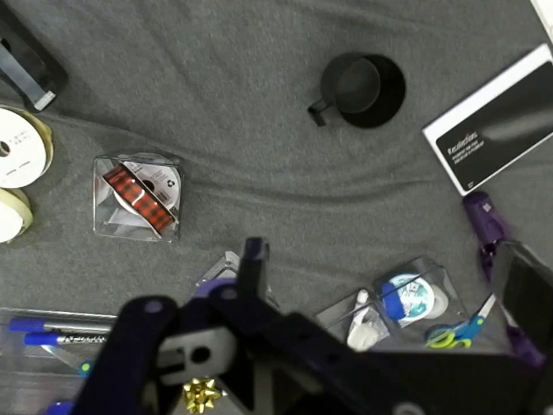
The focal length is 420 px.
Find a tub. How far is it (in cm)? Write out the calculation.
Location: (108, 227)
Opposite edges: (92, 193), (182, 200)
Span in the image = √((182 - 92)² + (200 - 193)²) = 90 px
Physical span ≈ 11.6 cm
Depth = focal length × physical span / span in the image = 420 × 11.6 / 90 = 54.1 cm
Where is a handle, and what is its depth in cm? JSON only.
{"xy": [317, 110], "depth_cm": 53.8}
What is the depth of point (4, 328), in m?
0.625
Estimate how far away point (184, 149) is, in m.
0.568
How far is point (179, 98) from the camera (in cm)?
54.3
